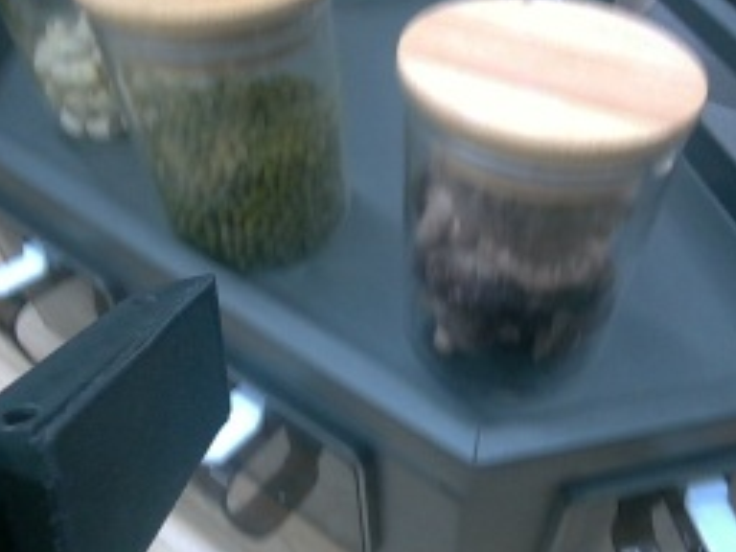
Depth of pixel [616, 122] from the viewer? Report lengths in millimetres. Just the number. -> 111
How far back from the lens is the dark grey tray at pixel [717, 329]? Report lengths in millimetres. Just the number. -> 178
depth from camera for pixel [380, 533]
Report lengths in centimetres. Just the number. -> 20.1
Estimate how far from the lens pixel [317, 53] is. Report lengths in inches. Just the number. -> 6.6
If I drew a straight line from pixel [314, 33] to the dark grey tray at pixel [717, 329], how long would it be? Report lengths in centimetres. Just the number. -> 14.4
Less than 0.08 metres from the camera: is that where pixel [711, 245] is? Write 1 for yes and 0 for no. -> 0
